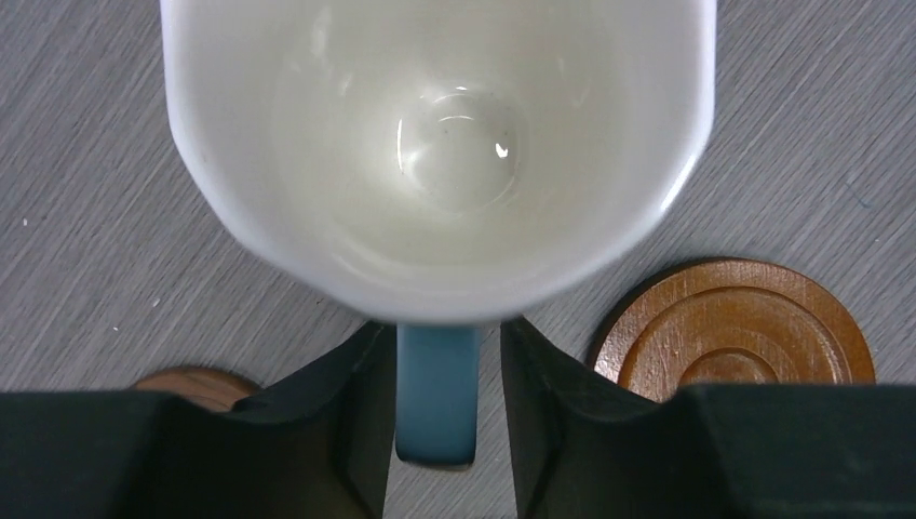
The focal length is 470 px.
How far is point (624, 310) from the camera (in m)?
0.179
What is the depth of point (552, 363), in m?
0.096
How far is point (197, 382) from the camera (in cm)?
19.2
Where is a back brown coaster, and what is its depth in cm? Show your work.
Pixel: (729, 321)
Edges: (596, 338), (850, 316)
Apparent span = sqrt((850 - 596)^2 + (338 - 316)^2) = 255 px
Real span: about 9.5 cm
Depth = focal length * real span / apparent span = 470 * 9.5 / 255 = 17.5 cm
